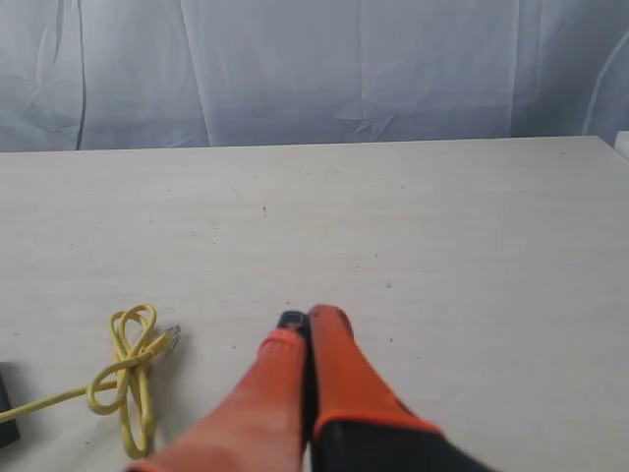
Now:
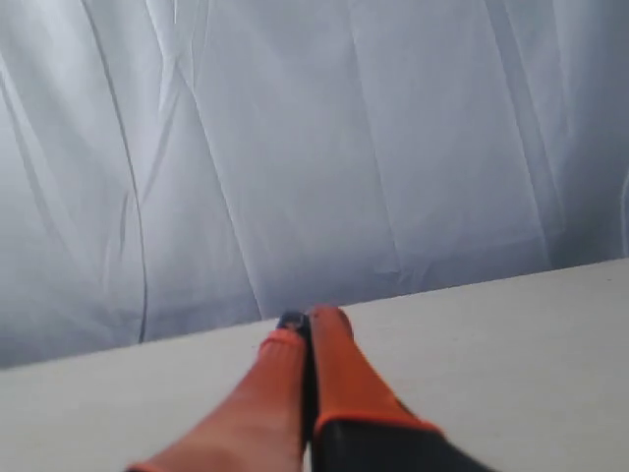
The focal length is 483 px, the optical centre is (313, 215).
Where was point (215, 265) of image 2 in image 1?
[165, 80]
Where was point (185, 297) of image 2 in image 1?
[129, 111]
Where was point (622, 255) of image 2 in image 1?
[581, 132]
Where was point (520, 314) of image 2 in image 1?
[472, 175]
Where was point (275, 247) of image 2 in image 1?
[234, 71]
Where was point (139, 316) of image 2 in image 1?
[76, 123]
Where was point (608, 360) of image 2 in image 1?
[546, 226]
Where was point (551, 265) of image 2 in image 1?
[511, 136]
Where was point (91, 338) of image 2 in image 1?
[23, 140]
